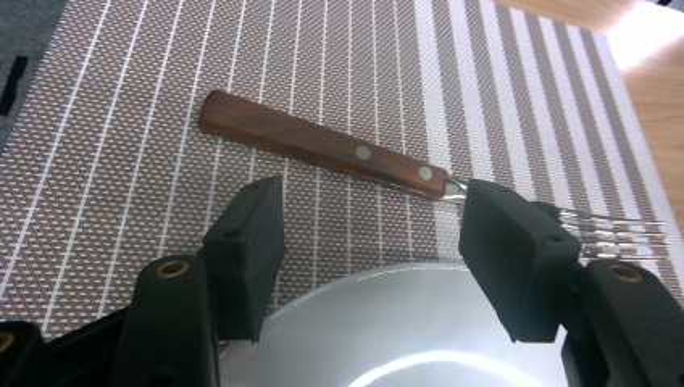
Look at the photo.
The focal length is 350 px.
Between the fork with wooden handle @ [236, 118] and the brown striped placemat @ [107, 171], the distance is 4.7 cm.
